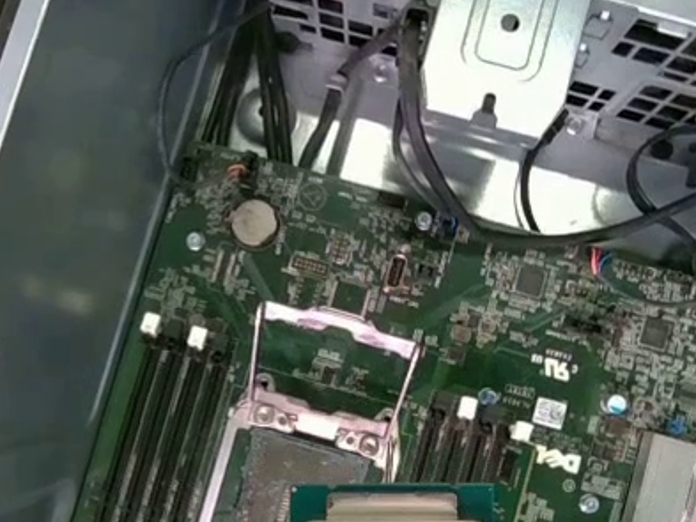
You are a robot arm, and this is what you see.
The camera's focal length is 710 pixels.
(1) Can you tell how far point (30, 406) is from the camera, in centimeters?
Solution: Approximately 23.5 cm.
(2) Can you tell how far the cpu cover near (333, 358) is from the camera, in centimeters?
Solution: 30.3 cm or so.
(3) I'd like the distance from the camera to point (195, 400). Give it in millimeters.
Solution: Its depth is about 299 mm.
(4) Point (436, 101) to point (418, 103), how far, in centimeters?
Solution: About 1.4 cm, straight-line.
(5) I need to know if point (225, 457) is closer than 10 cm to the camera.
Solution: No
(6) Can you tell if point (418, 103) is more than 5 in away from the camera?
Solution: Yes
